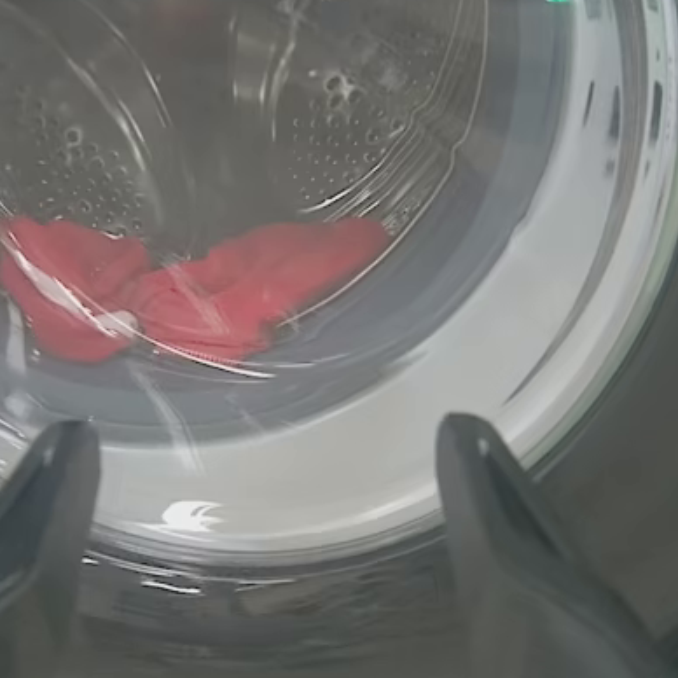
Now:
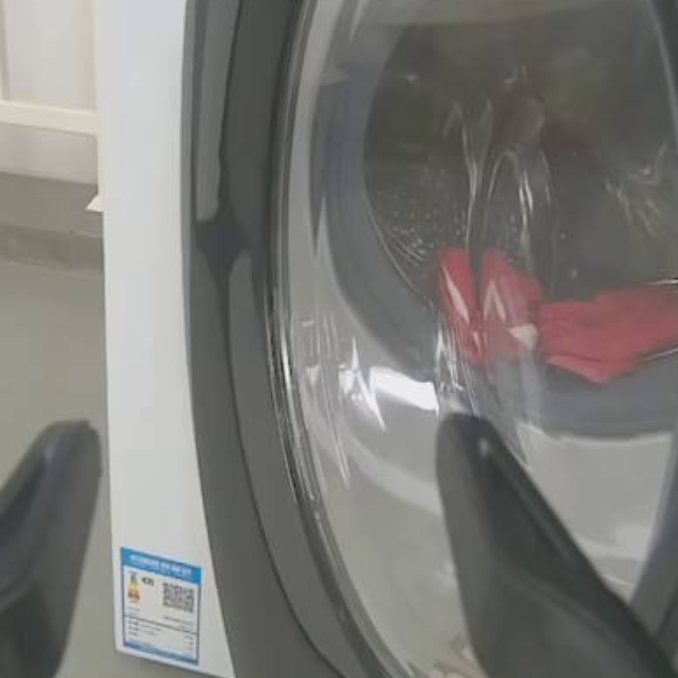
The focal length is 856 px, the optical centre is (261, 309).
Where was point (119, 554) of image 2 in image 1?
out of view
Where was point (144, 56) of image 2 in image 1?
out of view
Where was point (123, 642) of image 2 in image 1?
out of view
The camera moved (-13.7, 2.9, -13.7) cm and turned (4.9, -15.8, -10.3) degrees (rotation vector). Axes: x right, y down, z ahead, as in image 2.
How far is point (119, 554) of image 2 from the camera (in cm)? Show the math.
Match in image 1: out of view, so can't triangulate
Depth by eye ≈ 65.5 cm
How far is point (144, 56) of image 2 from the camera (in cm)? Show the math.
Match in image 1: out of view, so can't triangulate
Depth by eye ≈ 47.0 cm
